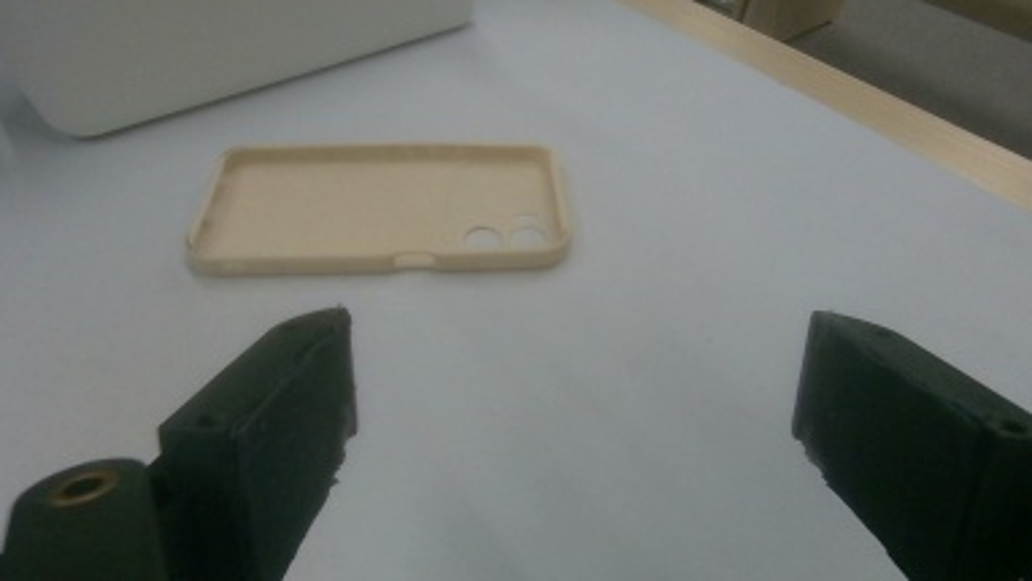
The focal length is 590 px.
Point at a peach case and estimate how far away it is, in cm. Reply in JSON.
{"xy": [382, 209], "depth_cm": 28.4}
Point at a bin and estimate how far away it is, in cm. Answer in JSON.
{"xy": [222, 39], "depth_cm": 31.0}
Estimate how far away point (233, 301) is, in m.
0.244
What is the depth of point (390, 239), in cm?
27.1
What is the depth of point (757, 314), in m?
0.253
